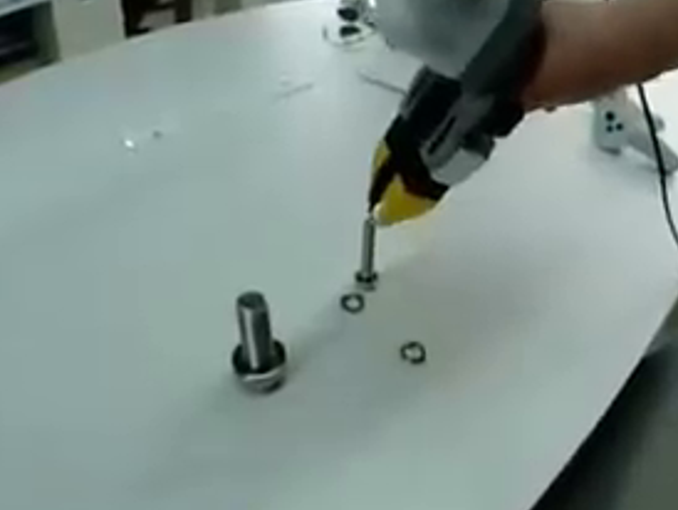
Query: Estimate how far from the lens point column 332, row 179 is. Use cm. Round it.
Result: 54 centimetres, roughly.
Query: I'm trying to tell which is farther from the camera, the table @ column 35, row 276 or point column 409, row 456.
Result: It would be the table @ column 35, row 276.
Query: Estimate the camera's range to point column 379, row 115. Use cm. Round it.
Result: I'd say 68 centimetres.
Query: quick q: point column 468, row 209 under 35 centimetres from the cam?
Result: no
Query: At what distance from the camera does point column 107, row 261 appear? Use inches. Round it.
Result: The camera is 17 inches from point column 107, row 261.
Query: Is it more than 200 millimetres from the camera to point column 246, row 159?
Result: yes
